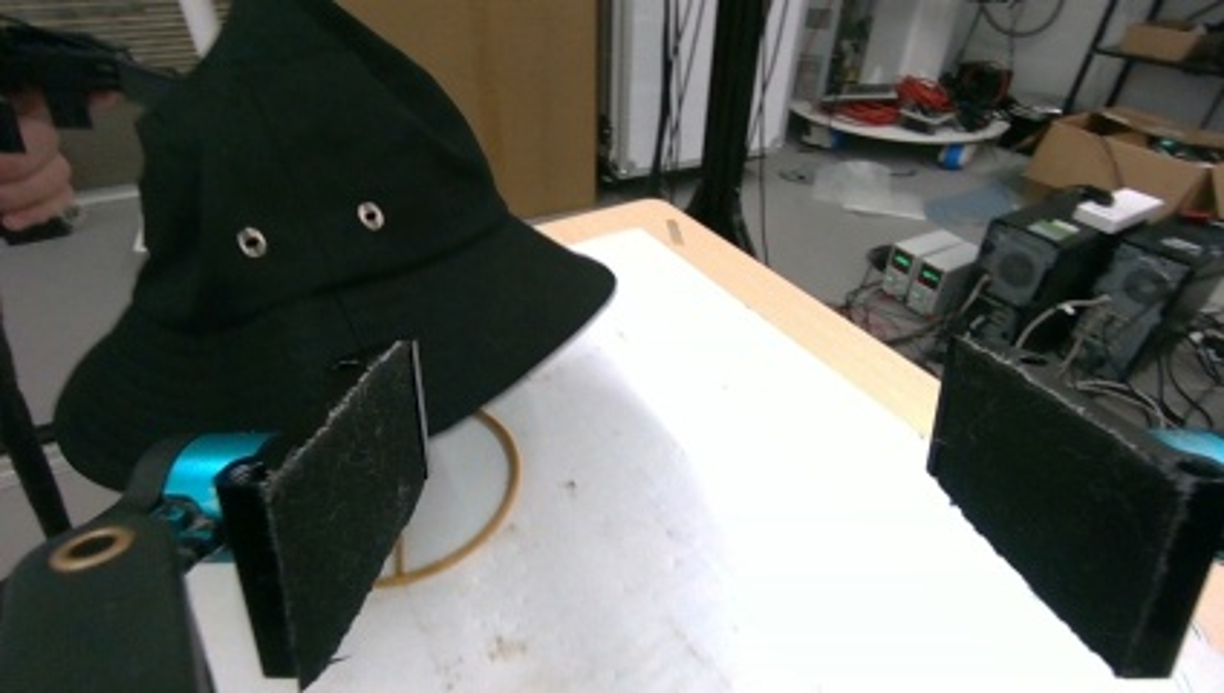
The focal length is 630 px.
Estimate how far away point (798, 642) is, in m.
0.336
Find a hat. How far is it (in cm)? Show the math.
Pixel: (339, 241)
Edge pixels: (79, 468), (461, 116)
Apparent size = √((461 − 79)² + (468 − 116)²) = 519 px
Real size ≈ 20.8 cm
Distance from the camera = focal length × real size / apparent size = 630 × 20.8 / 519 = 25.2 cm
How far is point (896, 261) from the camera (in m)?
1.810
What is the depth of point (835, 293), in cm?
189.4
